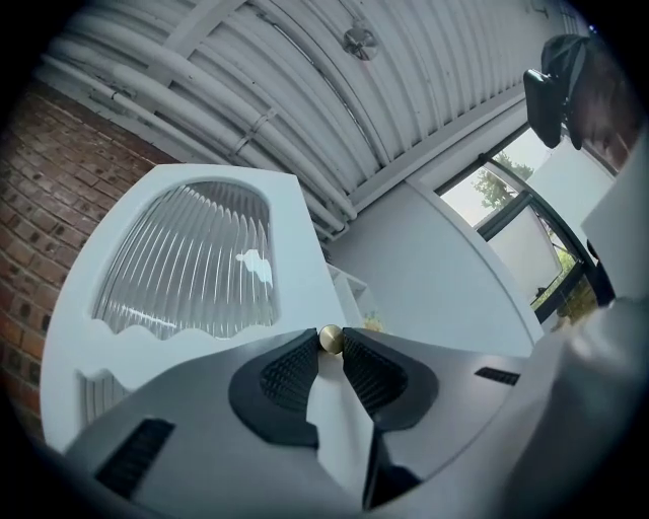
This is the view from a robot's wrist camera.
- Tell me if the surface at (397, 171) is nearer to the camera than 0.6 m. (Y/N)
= N.
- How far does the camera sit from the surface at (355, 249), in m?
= 1.415
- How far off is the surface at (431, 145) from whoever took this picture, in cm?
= 112.6
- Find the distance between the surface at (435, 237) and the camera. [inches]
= 39.6
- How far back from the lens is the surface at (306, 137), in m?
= 1.039
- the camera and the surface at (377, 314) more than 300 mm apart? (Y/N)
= Y.
